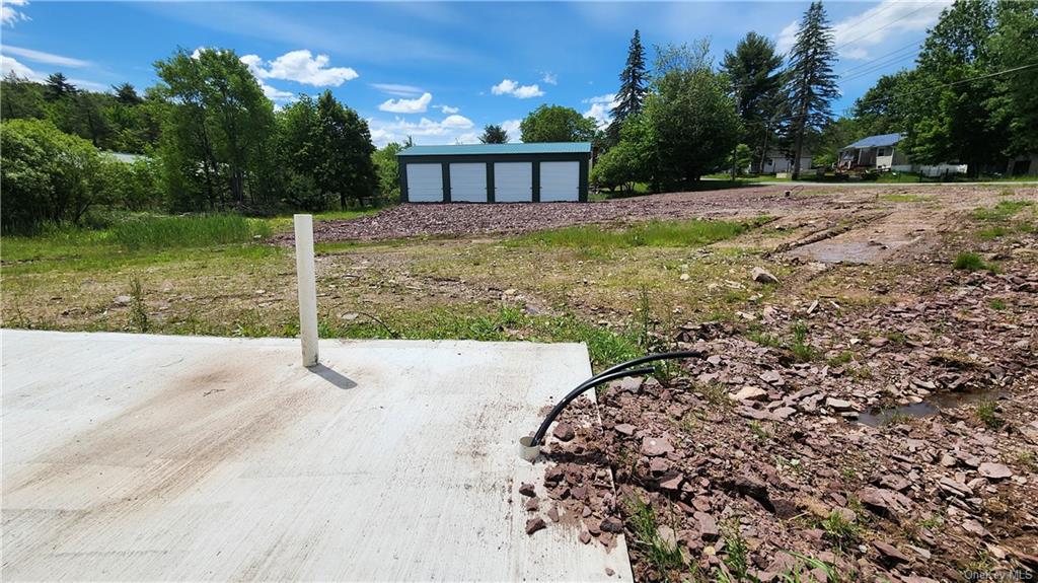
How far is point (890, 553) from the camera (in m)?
1.529
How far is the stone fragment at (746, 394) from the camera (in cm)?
268.9
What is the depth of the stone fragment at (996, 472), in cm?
197.6
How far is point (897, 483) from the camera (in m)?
1.917
